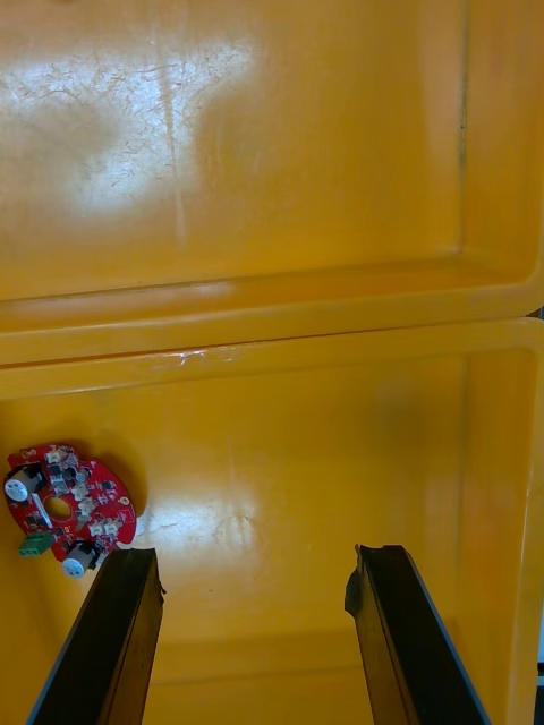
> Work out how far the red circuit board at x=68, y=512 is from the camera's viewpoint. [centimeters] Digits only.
29.0
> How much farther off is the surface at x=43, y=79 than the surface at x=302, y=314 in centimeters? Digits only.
3.0
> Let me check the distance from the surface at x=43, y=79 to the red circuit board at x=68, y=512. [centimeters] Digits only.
25.3
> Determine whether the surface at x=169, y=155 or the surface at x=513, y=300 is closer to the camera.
surface at x=513, y=300
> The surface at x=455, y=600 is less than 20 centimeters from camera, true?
Nope
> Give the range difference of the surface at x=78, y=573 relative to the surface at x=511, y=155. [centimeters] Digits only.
8.9
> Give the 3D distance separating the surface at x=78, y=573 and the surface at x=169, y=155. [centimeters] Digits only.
26.0
